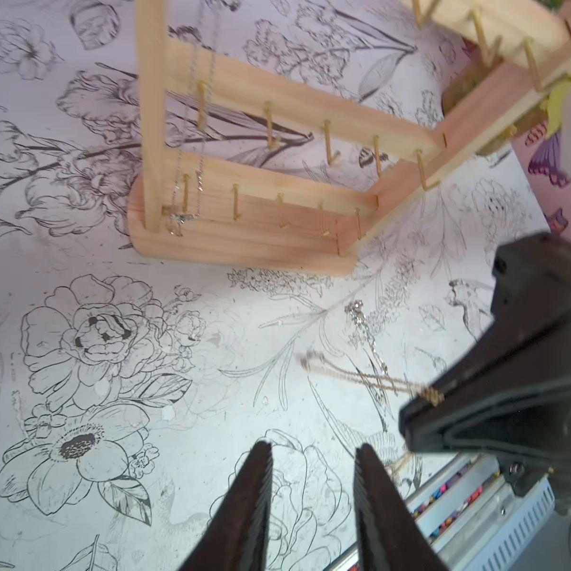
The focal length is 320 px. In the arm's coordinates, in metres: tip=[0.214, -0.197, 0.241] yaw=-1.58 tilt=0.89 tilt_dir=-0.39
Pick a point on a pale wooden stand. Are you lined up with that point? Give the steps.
Pale wooden stand: pixel (303, 231)
Where the gripper would land if lowered vertically: (209, 421)
Offset right in the image ≈ 0.084 m
Offset up in the image ≈ 0.192 m
Image right, in the arm's axes = (cos(yaw), sin(yaw)) = (cos(-1.58), sin(-1.58)) = (-0.009, -1.000)
Image up, in the arm's axes = (-sin(yaw), cos(yaw)) = (1.000, -0.009)
Move = offset right × image right + offset up × image up = 0.084 × (-0.009, -1.000) + 0.192 × (1.000, -0.009) = (0.191, -0.086) m
Target = tip + move = (0.214, -0.197) + (0.191, -0.086) = (0.405, -0.283) m
Length of the move = √(0.191² + (-0.086)²) = 0.209 m
Lined up (within 0.02 m)? 0.209 ≥ 0.02, so no
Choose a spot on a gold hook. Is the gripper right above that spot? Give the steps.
Gold hook: pixel (427, 187)
Where the gripper would land if lowered vertically: (209, 421)
Offset right in the image ≈ 0.136 m
Offset up in the image ≈ 0.173 m
Image right, in the arm's axes = (cos(yaw), sin(yaw)) = (cos(-1.58), sin(-1.58)) = (-0.009, -1.000)
Image up, in the arm's axes = (-sin(yaw), cos(yaw)) = (1.000, -0.009)
Move = offset right × image right + offset up × image up = 0.136 × (-0.009, -1.000) + 0.173 × (1.000, -0.009) = (0.172, -0.138) m
Target = tip + move = (0.214, -0.197) + (0.172, -0.138) = (0.386, -0.335) m
Length of the move = √(0.172² + (-0.138)²) = 0.221 m
Lined up (within 0.02 m)? 0.221 ≥ 0.02, so no
